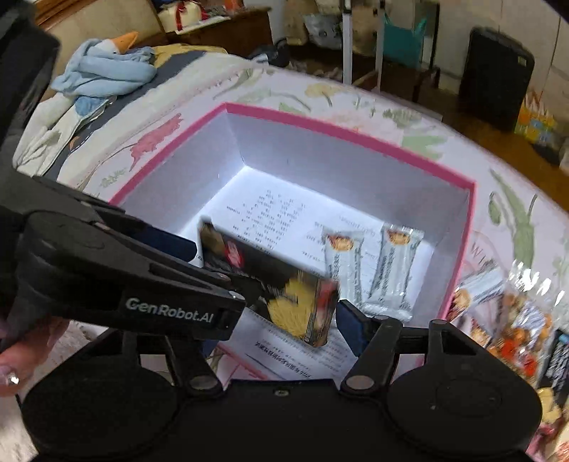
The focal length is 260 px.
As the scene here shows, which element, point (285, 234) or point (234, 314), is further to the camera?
point (285, 234)

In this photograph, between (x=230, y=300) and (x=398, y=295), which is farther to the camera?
(x=398, y=295)

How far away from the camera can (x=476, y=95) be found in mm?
940

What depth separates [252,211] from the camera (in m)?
0.328

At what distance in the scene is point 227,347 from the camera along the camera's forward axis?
24.6cm

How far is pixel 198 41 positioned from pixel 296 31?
83.9 centimetres

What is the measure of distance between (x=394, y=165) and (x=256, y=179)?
0.193 m

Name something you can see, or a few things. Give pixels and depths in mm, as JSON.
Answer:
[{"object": "pink box", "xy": [356, 137], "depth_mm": 225}, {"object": "blue plush toy", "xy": [103, 68], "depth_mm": 542}]

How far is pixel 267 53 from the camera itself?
0.934 m

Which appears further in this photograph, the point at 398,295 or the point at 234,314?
the point at 398,295

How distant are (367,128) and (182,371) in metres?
0.431

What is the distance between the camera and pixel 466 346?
6.5cm

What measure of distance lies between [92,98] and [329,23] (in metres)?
1.296

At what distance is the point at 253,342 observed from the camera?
9.70 inches

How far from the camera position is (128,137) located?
506 mm

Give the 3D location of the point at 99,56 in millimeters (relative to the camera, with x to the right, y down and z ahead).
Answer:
(-575, -605, 524)

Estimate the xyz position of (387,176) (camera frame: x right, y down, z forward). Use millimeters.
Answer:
(103, -68, 236)

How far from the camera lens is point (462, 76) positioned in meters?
0.938
